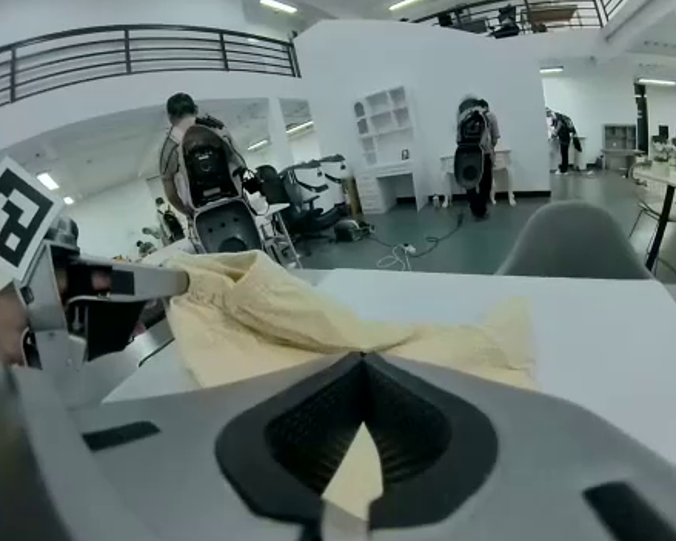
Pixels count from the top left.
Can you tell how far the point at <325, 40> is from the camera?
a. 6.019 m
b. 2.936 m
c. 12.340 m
b
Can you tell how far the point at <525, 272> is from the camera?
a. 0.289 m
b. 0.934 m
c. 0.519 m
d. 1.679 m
c
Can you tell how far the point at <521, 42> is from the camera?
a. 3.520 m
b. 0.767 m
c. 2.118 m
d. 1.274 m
c
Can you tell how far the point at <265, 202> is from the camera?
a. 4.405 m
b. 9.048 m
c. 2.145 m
c
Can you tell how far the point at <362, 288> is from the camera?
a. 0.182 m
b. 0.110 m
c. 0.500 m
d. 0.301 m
c
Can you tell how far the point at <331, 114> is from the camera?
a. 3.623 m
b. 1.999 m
a
